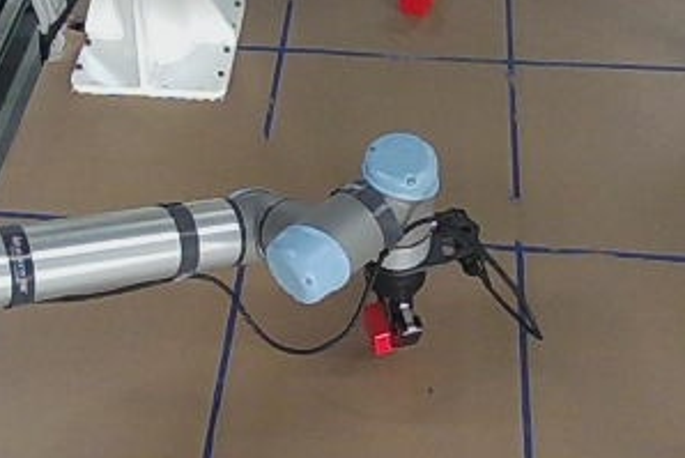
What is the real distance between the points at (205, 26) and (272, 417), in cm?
71.5
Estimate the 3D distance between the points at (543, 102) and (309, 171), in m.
0.413
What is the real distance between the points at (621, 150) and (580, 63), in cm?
20.6
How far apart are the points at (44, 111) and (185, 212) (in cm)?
65.5
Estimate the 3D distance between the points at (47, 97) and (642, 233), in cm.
97.6
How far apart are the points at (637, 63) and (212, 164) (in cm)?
74.7
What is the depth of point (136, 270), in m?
0.834
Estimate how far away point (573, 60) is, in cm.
147.1
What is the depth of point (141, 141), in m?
1.356
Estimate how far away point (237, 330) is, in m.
1.158
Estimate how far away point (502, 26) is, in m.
1.517
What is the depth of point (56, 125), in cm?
137.5
